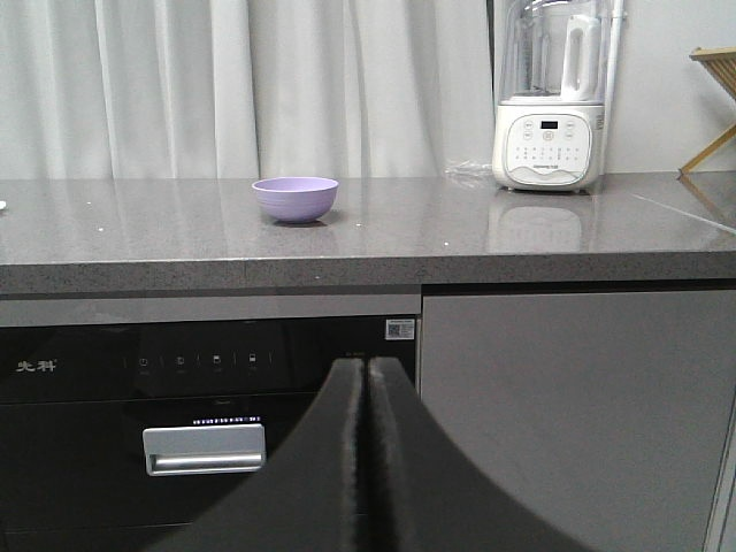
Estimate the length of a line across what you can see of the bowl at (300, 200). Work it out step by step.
True size ~ 11.4 cm
Opposite edges: (258, 200), (334, 200)
Size in pixels = 334 - 258 = 76 px
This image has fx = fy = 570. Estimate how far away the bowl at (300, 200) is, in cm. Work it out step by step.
Distance from the camera = focal length * true size / size in pixels = 570 * 11.4 / 76 = 85.5 cm
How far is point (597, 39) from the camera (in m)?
1.030
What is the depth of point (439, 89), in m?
1.308
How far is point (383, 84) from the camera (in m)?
1.284
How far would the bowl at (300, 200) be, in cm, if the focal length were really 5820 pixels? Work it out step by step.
Distance from the camera = focal length * true size / size in pixels = 5820 * 11.4 / 76 = 873.0 cm
